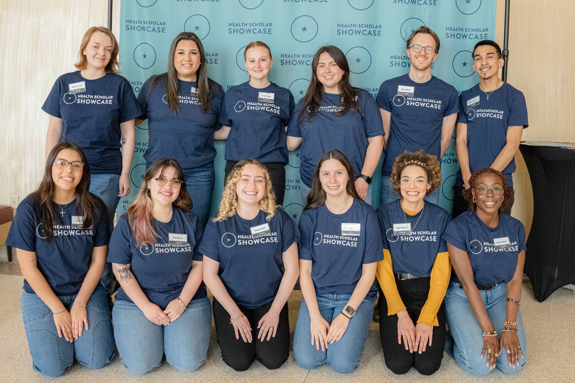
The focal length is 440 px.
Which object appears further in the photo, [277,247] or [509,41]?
[509,41]

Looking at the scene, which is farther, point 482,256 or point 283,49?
point 283,49

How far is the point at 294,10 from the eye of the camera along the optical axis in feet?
10.5

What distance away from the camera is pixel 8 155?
377cm

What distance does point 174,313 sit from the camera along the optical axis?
213 cm

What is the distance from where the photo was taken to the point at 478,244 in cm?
228

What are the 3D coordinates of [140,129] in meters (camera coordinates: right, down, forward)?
(-1.11, -0.46, 3.27)

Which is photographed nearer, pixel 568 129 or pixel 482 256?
pixel 482 256

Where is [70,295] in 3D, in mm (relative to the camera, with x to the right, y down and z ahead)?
(-1090, 524, 2180)

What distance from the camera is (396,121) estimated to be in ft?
9.49

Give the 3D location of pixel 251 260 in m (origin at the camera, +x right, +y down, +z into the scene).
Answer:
(-0.18, 0.35, 2.20)

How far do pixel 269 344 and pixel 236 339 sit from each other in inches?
6.5

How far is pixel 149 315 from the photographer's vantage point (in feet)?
6.91

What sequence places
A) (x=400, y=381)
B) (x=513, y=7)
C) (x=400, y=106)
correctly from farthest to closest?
1. (x=513, y=7)
2. (x=400, y=106)
3. (x=400, y=381)

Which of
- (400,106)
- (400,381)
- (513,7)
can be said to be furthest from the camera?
(513,7)

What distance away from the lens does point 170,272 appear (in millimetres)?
2167

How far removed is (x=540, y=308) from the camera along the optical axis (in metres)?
2.97

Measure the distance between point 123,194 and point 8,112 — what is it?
5.76ft

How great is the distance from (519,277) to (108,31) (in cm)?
276

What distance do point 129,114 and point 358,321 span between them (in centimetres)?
188

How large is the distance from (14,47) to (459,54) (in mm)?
3588

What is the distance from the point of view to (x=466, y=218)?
2331 millimetres

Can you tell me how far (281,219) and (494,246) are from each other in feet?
3.70
